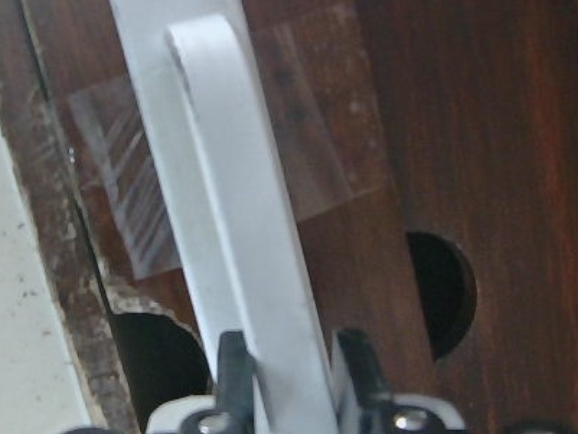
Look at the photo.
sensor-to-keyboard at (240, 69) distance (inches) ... No keyboard visible
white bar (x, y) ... (219, 176)
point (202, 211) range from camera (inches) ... 6.2
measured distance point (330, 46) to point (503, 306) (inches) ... 3.5
